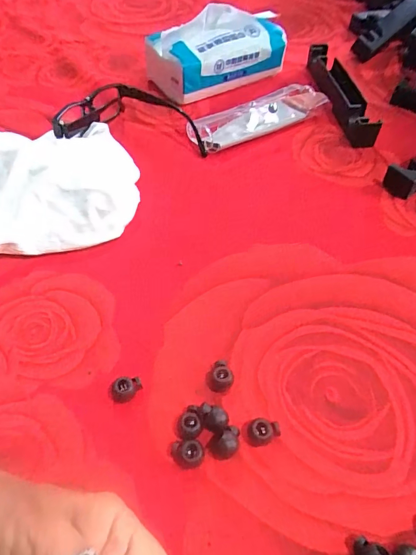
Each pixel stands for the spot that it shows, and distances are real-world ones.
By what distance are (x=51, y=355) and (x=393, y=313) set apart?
0.251 meters

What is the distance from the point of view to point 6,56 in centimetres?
53.8

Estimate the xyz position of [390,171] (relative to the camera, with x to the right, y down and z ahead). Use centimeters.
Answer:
(17.3, -10.1, 37.1)

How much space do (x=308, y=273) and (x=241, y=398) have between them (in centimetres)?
11.8

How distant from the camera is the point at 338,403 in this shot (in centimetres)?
25.3

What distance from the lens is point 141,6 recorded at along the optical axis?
0.634m

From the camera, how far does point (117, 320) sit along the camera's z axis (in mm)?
290

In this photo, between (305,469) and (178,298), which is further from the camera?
(178,298)

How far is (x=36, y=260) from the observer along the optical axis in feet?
1.056

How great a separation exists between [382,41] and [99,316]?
53.6 cm

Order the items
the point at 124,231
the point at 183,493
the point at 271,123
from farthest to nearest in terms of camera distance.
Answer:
the point at 271,123 → the point at 124,231 → the point at 183,493

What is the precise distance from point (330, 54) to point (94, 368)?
1.710 ft

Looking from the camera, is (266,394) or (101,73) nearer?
(266,394)

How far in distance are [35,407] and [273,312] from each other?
176mm

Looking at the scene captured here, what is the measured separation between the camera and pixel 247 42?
0.457 metres

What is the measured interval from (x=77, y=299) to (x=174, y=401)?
112mm

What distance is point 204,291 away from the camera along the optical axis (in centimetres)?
30.6

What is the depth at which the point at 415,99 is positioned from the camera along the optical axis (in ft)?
1.502

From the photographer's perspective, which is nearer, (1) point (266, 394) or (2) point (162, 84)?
(1) point (266, 394)

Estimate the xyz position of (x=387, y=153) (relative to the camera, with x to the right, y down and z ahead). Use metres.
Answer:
(0.190, -0.131, 0.412)

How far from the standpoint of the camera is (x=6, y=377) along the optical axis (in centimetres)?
26.1

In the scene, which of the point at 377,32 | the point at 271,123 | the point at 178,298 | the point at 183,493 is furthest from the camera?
the point at 377,32

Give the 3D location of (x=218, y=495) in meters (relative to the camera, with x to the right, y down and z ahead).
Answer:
(0.006, 0.124, 0.222)
